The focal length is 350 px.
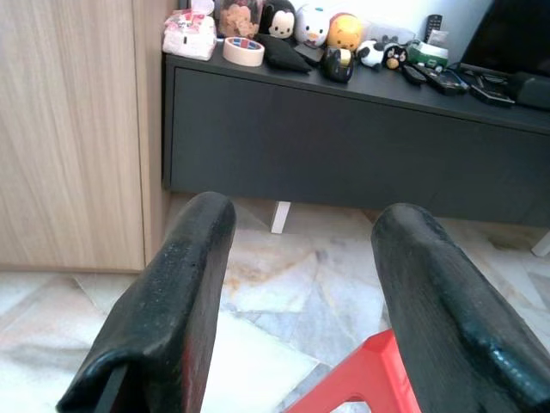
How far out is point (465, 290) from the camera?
2.49 inches

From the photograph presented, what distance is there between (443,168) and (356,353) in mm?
667

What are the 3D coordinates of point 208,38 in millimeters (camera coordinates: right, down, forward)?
(-140, -332, 694)

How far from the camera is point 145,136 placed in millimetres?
616

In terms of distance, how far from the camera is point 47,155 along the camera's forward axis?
2.001ft

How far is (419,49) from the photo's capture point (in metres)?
1.088

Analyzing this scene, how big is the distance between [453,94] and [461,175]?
0.741 ft

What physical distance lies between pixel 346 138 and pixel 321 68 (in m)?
0.178

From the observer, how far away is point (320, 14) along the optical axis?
956 mm

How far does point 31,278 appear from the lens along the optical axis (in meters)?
0.844

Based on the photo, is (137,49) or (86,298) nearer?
(137,49)

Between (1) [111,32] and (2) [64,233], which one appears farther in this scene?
(2) [64,233]

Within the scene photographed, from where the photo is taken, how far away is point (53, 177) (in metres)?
0.641

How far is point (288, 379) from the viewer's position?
808 mm

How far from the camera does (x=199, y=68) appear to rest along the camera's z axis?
70.6cm

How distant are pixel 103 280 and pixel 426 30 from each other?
1.194m

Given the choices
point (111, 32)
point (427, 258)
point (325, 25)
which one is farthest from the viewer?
point (325, 25)

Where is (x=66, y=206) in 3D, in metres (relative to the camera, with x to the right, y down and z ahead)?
(-0.419, 0.002, 0.686)

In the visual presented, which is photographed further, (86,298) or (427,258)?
(86,298)

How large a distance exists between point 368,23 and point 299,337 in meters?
0.947

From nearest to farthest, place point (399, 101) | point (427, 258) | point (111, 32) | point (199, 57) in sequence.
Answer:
point (427, 258) < point (111, 32) < point (199, 57) < point (399, 101)

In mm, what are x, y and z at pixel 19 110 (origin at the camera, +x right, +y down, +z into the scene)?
(-414, -150, 554)

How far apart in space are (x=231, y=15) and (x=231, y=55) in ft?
0.574
